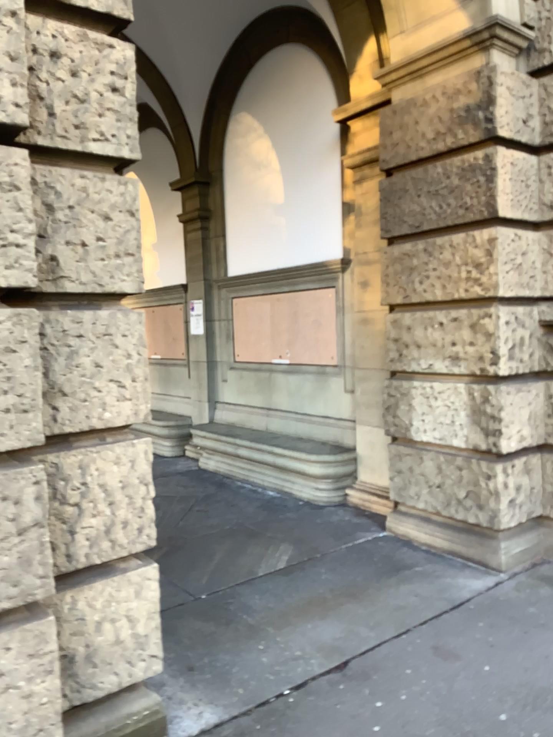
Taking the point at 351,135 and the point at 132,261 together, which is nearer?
the point at 132,261

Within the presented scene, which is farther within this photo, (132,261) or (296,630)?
(296,630)

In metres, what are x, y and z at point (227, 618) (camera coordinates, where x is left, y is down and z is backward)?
(0.27, 1.46, -3.39)

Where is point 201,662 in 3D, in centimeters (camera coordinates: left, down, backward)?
(36, 149, -296)

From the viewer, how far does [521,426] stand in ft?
12.7

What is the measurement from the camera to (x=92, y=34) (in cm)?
220

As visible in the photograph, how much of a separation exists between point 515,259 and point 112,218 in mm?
2690

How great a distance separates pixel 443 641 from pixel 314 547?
141cm

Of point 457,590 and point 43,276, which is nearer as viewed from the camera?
point 43,276

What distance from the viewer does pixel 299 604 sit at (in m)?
3.56

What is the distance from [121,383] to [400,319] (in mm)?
2766

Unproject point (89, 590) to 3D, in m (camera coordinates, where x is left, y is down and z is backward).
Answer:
(0.70, 0.86, -2.26)

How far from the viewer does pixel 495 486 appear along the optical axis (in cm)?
396

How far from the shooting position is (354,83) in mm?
4852

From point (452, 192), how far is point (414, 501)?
7.40 feet

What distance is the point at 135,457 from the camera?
2373 mm

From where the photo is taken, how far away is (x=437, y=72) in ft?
13.6

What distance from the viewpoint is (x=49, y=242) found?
2119 mm

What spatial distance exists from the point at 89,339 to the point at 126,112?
0.88 m

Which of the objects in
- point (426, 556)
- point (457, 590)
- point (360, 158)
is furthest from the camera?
point (360, 158)

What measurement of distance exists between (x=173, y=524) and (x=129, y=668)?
8.07ft

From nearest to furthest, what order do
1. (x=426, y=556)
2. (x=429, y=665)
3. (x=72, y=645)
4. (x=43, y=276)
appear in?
(x=43, y=276), (x=72, y=645), (x=429, y=665), (x=426, y=556)

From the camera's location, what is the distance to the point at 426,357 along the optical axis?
4363 mm
